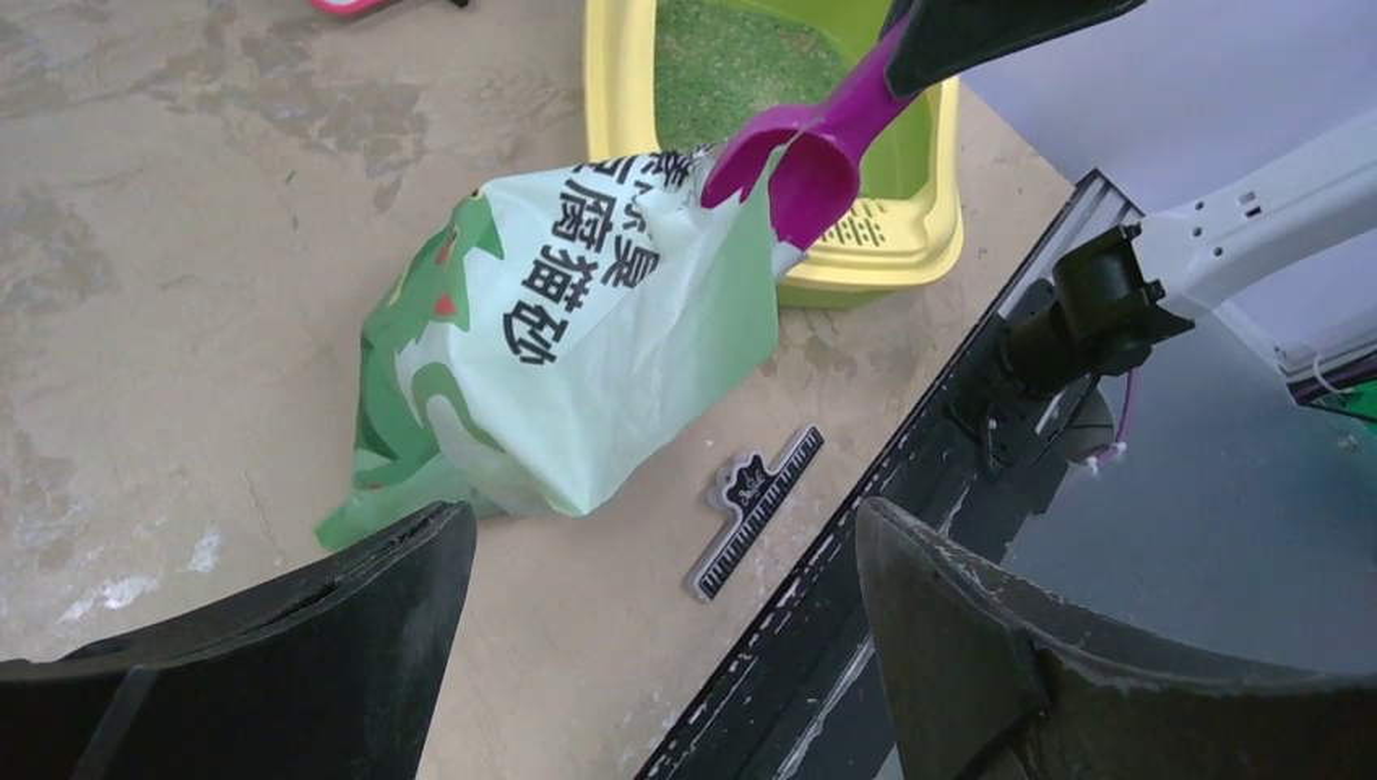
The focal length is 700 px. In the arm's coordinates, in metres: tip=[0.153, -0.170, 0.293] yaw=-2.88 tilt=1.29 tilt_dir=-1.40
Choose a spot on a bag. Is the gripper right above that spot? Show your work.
Bag: pixel (575, 317)
Going straight down, the gripper lands at: (525, 647)
Error right in the image: about -0.008 m (measured parallel to the ground, though from here the point appears right of the landing spot)
Error up in the image: about 0.116 m
Image right, in the arm's axes = (cos(yaw), sin(yaw)) = (cos(-2.88), sin(-2.88)) = (-0.966, -0.259)
Image up, in the arm's axes = (-sin(yaw), cos(yaw)) = (0.259, -0.966)
Move = error right * image right + error up * image up = -0.008 * (-0.966, -0.259) + 0.116 * (0.259, -0.966) = (0.038, -0.110) m
Target = tip + move = (0.153, -0.170) + (0.038, -0.110) = (0.191, -0.280) m
Distance to move = sqrt(0.038^2 + (-0.110)^2) = 0.116 m
Lined up (within 0.02 m)? 0.116 >= 0.02, so no
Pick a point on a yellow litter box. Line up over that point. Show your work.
Yellow litter box: pixel (887, 251)
Going straight down, the gripper lands at: (525, 647)
Error right in the image: about 0.201 m
Error up in the image: about 0.247 m
Image right, in the arm's axes = (cos(yaw), sin(yaw)) = (cos(-2.88), sin(-2.88)) = (-0.966, -0.259)
Image up, in the arm's axes = (-sin(yaw), cos(yaw)) = (0.259, -0.966)
Move = error right * image right + error up * image up = 0.201 * (-0.966, -0.259) + 0.247 * (0.259, -0.966) = (-0.130, -0.291) m
Target = tip + move = (0.153, -0.170) + (-0.130, -0.291) = (0.023, -0.461) m
Distance to move = sqrt((-0.130)^2 + (-0.291)^2) = 0.319 m
Lined up already (within 0.02 m)? 0.319 >= 0.02, so no
